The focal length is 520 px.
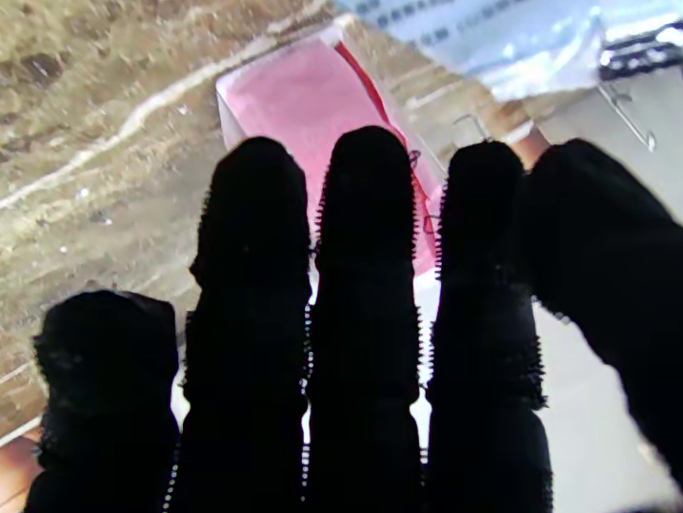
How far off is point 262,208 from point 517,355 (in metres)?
0.058

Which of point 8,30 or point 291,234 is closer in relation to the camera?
point 291,234

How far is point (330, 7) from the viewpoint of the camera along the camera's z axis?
19.4 cm

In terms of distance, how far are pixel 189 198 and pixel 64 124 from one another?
0.102 metres

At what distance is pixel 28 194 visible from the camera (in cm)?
18.9

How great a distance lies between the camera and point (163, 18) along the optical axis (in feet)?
0.504

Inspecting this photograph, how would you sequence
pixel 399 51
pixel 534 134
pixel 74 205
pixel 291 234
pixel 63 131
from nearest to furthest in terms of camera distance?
1. pixel 291 234
2. pixel 63 131
3. pixel 74 205
4. pixel 399 51
5. pixel 534 134

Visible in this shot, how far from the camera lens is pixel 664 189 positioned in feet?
2.551

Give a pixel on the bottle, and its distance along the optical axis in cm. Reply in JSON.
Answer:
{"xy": [308, 95], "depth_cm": 19.3}

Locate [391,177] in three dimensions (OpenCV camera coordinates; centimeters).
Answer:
(1.0, -1.6, 10.4)

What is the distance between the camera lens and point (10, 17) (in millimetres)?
127

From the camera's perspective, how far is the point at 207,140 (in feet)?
0.748

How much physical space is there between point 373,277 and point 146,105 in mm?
125

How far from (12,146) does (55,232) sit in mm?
67

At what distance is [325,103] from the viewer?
19.4 cm

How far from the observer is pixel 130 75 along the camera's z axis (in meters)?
0.167

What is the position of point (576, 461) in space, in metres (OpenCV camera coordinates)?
(0.304, 0.264, 0.657)

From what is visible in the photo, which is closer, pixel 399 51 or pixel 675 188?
pixel 399 51
